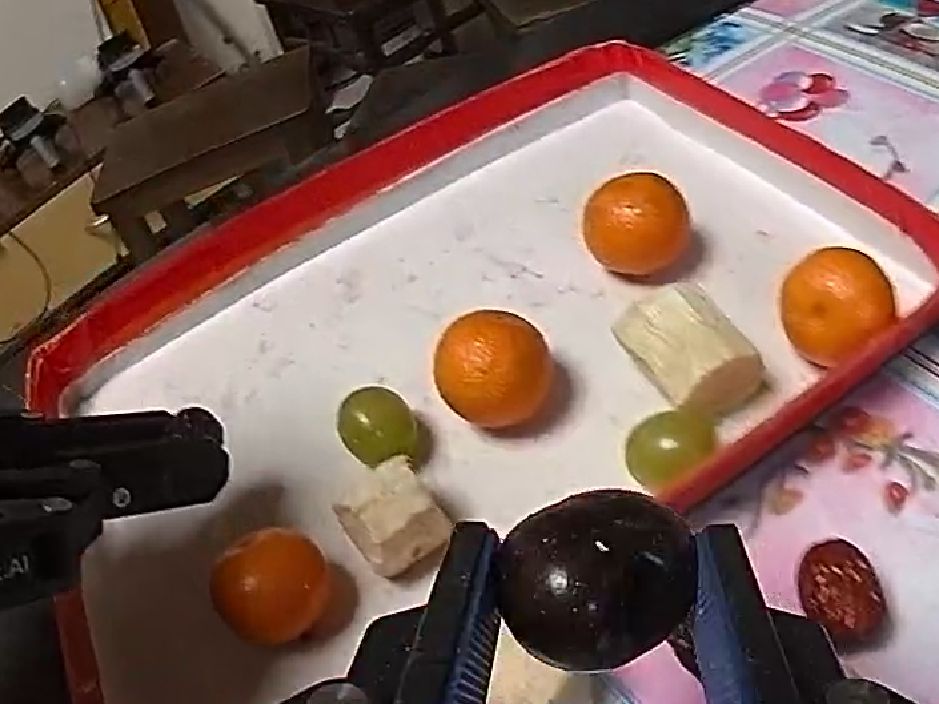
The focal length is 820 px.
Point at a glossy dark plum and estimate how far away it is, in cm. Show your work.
Location: (601, 571)
Endpoints: (587, 493), (609, 670)
Apparent span = sqrt((609 - 587)**2 + (670 - 493)**2) = 178 px
Actual span ~ 2.6 cm
Distance = focal length * actual span / apparent span = 820 * 2.6 / 178 = 12.0 cm
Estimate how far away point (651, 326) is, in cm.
23.7
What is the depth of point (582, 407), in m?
0.253
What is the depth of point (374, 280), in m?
0.313
